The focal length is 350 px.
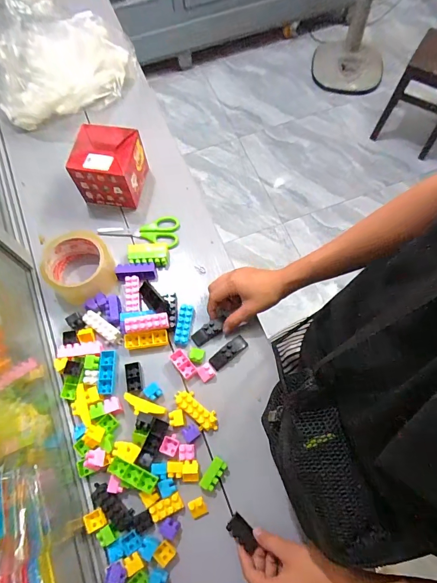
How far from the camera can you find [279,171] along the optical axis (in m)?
1.75

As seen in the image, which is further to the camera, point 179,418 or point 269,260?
point 269,260

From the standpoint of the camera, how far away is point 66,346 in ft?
1.62

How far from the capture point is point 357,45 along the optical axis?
6.198ft

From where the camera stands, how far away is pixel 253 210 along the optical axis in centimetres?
159.5

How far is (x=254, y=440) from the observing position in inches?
18.05

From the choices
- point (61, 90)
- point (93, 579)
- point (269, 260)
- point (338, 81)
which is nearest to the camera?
point (93, 579)

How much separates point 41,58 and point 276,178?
1.21m

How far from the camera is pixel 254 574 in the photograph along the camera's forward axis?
355 millimetres

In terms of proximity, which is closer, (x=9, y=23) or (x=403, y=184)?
(x=9, y=23)

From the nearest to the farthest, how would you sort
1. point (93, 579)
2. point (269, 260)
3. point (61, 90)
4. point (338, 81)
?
point (93, 579) < point (61, 90) < point (269, 260) < point (338, 81)

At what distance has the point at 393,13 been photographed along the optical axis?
85.43 inches

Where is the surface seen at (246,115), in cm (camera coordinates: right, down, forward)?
(14.9, -91.6, 190.7)

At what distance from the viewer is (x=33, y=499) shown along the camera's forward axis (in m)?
0.41

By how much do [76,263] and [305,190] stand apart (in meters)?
1.32

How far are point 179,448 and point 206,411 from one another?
0.188 feet

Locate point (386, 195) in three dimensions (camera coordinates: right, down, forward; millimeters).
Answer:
(768, -427, 1596)

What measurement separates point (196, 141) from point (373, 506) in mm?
1779

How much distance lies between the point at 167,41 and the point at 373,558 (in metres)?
2.21

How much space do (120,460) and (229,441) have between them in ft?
0.47

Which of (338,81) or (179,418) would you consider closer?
(179,418)

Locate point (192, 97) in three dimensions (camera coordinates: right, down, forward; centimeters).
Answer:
(-13.7, -102.9, 196.0)

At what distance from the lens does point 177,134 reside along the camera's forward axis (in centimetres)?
179.2
